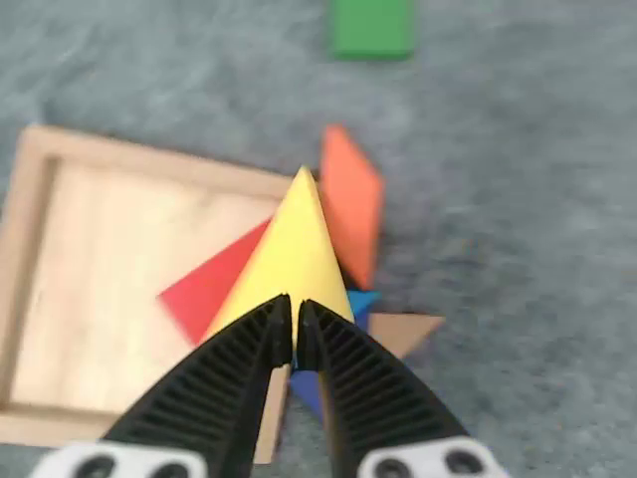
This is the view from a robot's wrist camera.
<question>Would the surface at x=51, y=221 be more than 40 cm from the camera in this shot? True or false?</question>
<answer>false</answer>
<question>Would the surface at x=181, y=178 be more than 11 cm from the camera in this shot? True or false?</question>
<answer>true</answer>
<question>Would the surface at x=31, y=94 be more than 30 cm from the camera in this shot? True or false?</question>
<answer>false</answer>
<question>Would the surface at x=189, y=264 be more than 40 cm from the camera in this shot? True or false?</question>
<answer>false</answer>
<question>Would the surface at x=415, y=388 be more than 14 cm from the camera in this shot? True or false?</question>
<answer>false</answer>
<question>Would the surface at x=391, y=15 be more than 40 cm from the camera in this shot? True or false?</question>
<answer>false</answer>
